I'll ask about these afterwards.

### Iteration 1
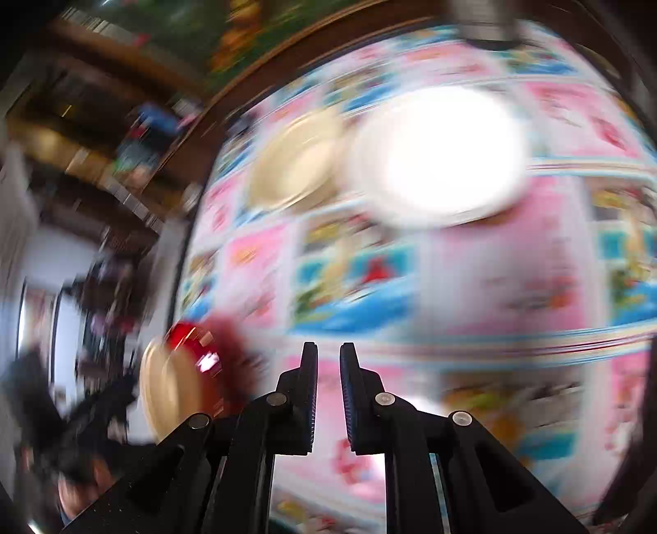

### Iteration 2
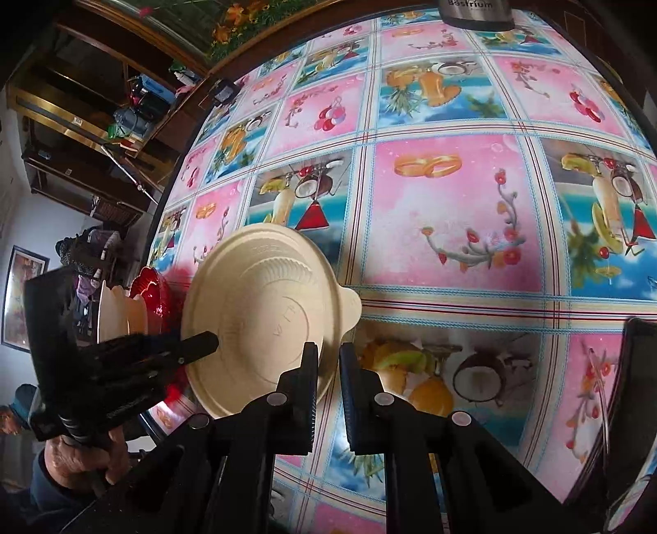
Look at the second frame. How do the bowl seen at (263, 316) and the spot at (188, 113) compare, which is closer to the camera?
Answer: The bowl seen at (263, 316) is nearer the lens.
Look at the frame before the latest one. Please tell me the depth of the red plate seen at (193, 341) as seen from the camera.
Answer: 30.1 cm or so.
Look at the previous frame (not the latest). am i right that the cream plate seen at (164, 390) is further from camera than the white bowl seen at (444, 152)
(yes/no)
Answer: yes
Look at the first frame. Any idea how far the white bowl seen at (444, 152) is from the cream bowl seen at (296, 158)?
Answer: Just about 19.9 cm.
